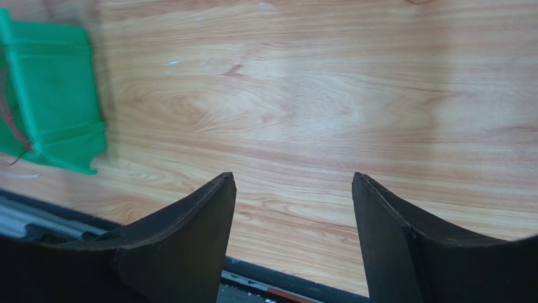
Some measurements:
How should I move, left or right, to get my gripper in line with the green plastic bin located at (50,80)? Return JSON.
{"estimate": "left"}

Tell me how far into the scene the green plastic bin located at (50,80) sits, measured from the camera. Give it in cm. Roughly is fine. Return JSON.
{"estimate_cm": 31}

